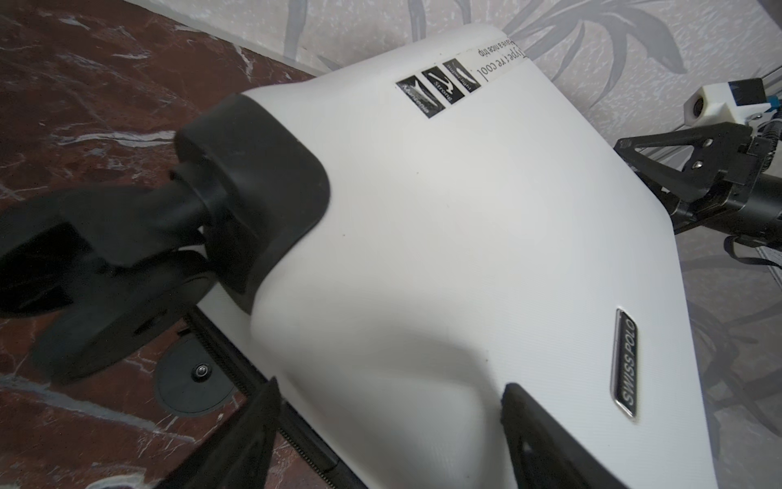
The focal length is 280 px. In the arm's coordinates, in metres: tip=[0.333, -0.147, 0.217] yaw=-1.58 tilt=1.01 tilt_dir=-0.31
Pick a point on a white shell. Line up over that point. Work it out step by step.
White shell: pixel (465, 232)
Spot straight below the gripper: (387, 402)
Offset right in the picture ~ 0.036 m
Offset up in the picture ~ 0.065 m
Picture right, in the arm's axes = (cos(yaw), sin(yaw)) = (cos(-1.58), sin(-1.58)) = (-0.009, -1.000)
Picture up, in the arm's axes = (-sin(yaw), cos(yaw)) = (1.000, -0.009)
Move = offset right * picture right + offset up * picture up = 0.036 * (-0.009, -1.000) + 0.065 * (1.000, -0.009) = (0.065, -0.037) m
New position = tip + move = (0.333, -0.147) + (0.065, -0.037) = (0.398, -0.184) m
Distance to move = sqrt(0.065**2 + (-0.037)**2) = 0.075 m
Lined up before the move (within 0.02 m)? 0.075 >= 0.02, so no
